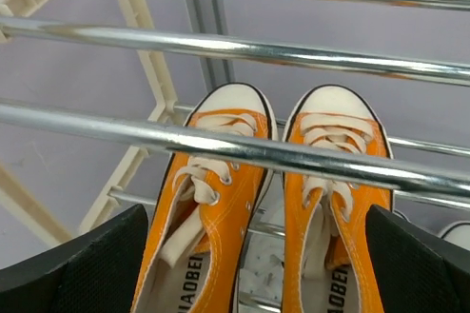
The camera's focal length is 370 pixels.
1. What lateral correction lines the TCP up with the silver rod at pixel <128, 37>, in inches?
left 2.5 in
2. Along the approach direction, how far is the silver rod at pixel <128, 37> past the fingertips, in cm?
8.8 cm
